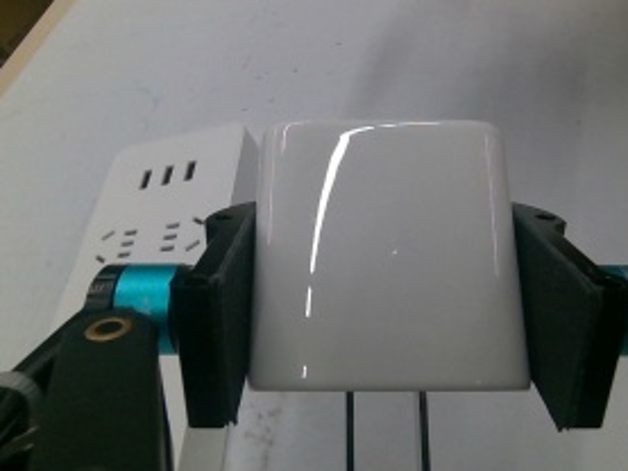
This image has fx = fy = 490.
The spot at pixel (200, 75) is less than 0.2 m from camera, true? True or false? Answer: False.
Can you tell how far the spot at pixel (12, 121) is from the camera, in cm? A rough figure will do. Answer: Depth: 43 cm.
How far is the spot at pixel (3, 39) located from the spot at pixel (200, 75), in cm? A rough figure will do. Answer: That's roughly 245 cm.
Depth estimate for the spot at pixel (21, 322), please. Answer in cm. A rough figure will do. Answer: 29 cm, roughly.
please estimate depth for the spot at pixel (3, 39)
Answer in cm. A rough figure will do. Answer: 228 cm, roughly.
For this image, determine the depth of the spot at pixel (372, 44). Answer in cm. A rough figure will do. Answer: That's 31 cm.
